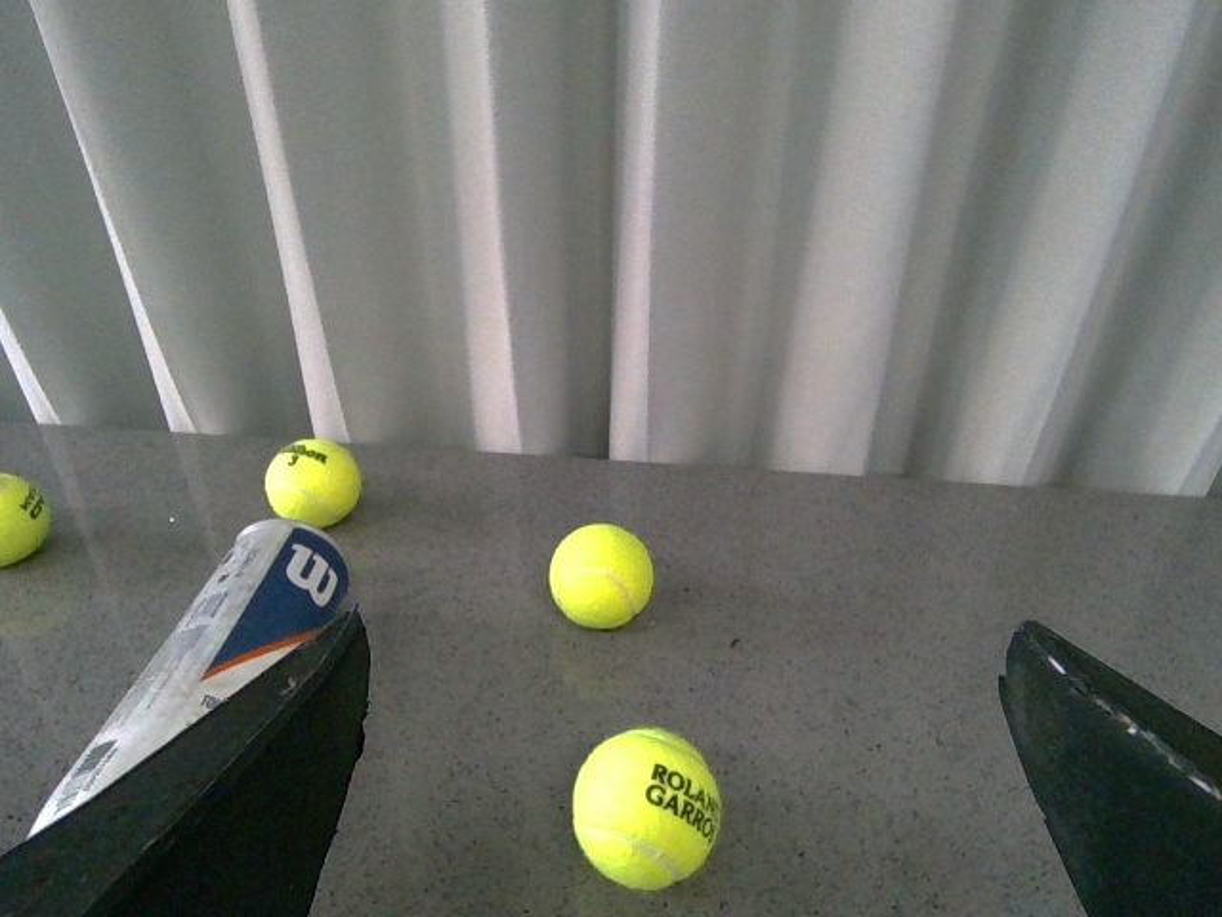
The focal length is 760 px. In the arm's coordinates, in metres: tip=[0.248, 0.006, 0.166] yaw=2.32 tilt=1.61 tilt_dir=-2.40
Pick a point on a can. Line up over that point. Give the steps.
Can: at (220, 652)
Spot straight below the gripper: below the image
Offset right in the image ≈ -0.206 m
Offset up in the image ≈ 0.211 m
Image right, in the arm's axes = (cos(yaw), sin(yaw)) = (cos(2.32), sin(2.32)) = (-0.681, 0.732)
Image up, in the arm's axes = (-sin(yaw), cos(yaw)) = (-0.732, -0.681)
Move = offset right × image right + offset up × image up = -0.206 × (-0.681, 0.732) + 0.211 × (-0.732, -0.681) = (-0.014, -0.294) m
New position = tip + move = (0.248, 0.006) + (-0.014, -0.294) = (0.234, -0.288) m
Length of the move = √((-0.014)² + (-0.294)²) = 0.294 m
Lined up to begin with (within 0.02 m)? 0.294 ≥ 0.02, so no
